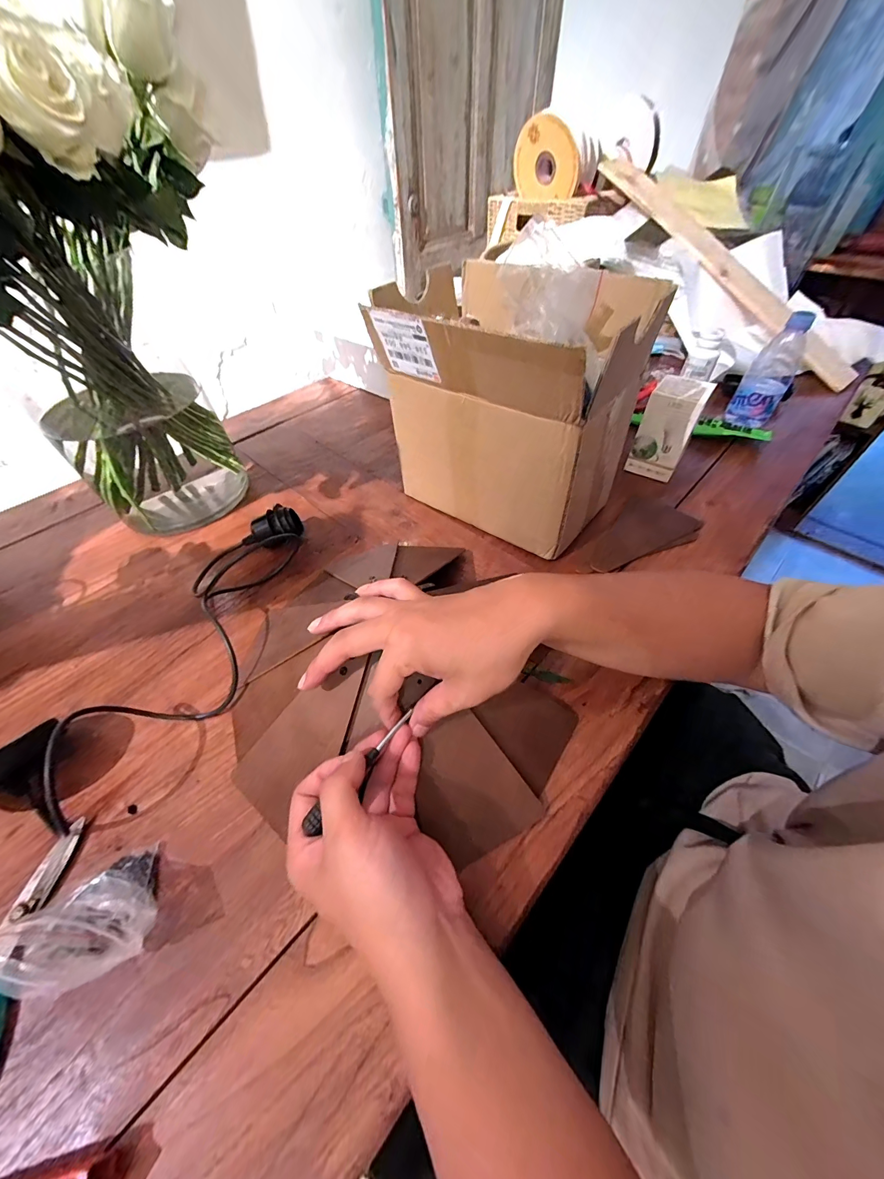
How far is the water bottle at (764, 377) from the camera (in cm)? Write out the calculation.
Opposite edges: (813, 312), (737, 428)
Actual span ≈ 21.8 cm
Span in the image = √((813 - 737)² + (428 - 312)²) = 139 px
Focal length ≈ 390 px
Distance = focal length · actual span / span in the image = 390 · 21.8 / 139 = 61.2 cm
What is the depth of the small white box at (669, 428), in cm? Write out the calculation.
Opposite edges: (692, 378), (644, 477)
Actual span ≈ 15.7 cm
Span in the image = √((692 - 644)² + (477 - 378)²) = 110 px
Distance = focal length · actual span / span in the image = 390 · 15.7 / 110 = 55.7 cm
